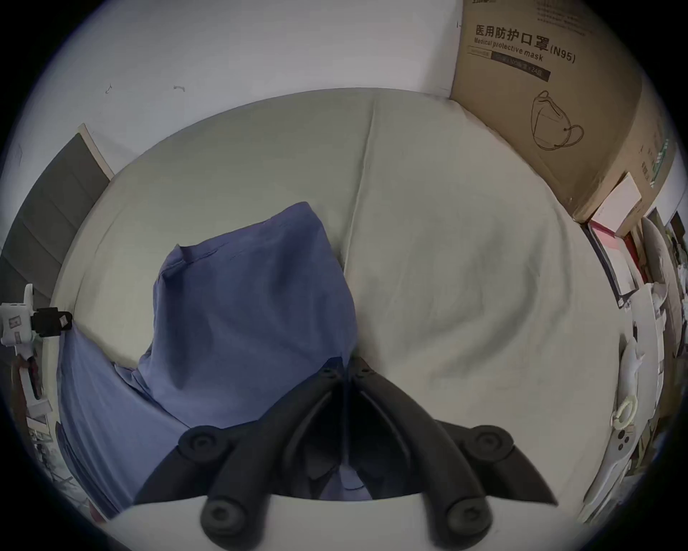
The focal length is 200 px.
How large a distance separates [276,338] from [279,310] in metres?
0.019

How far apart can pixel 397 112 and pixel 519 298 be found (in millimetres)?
392

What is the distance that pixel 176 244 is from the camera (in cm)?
16.8

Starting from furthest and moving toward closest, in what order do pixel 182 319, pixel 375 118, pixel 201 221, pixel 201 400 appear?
pixel 375 118 → pixel 201 221 → pixel 182 319 → pixel 201 400

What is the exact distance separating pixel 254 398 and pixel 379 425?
0.275 feet

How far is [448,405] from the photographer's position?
9.9 cm

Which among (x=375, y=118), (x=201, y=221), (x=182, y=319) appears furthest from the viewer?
(x=375, y=118)

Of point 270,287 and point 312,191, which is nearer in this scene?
point 270,287

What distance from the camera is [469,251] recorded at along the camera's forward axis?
151 mm

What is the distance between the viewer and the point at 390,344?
0.120m

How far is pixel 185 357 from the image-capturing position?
0.377 feet

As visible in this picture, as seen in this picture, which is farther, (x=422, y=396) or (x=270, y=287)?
(x=270, y=287)

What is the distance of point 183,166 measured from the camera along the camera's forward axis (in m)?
0.262

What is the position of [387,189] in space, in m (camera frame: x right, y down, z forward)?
(0.043, -0.086, 0.187)

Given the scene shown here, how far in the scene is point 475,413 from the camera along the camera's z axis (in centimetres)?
9.4

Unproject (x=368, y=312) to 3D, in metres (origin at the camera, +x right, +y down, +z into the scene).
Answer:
(0.016, 0.024, 0.130)

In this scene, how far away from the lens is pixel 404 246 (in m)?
0.154

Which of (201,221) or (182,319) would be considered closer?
(182,319)

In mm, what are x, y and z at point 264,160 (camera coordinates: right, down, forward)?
(-105, -153, 229)

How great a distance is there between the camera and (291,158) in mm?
224

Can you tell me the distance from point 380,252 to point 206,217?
0.185m

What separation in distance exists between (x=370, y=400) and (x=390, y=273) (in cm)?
9.2

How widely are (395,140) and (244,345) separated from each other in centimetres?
30.1
